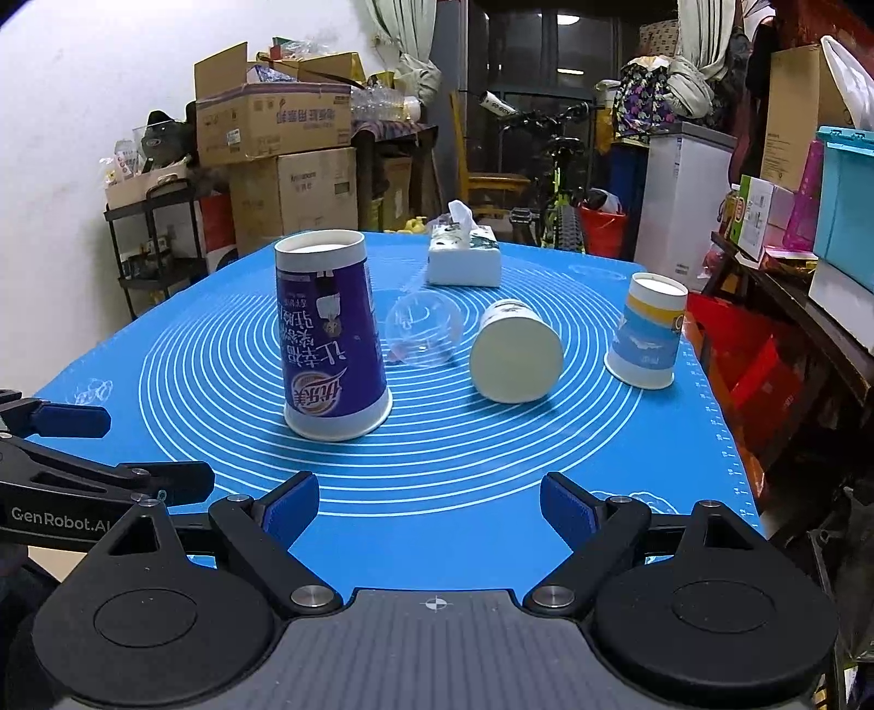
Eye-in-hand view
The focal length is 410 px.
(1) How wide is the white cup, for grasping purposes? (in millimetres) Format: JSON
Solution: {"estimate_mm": 68}
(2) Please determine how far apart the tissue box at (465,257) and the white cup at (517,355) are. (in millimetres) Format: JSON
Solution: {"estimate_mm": 238}
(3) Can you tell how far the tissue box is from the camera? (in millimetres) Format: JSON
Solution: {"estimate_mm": 478}
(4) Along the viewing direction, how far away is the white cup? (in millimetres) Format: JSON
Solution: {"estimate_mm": 282}
